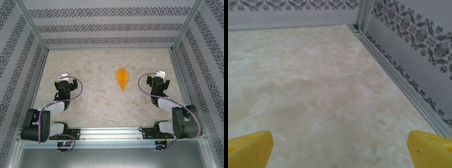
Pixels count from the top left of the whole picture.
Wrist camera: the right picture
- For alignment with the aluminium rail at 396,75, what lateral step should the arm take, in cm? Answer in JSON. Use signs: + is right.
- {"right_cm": 14.9}
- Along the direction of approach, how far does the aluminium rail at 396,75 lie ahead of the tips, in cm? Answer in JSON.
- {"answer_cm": 27.0}
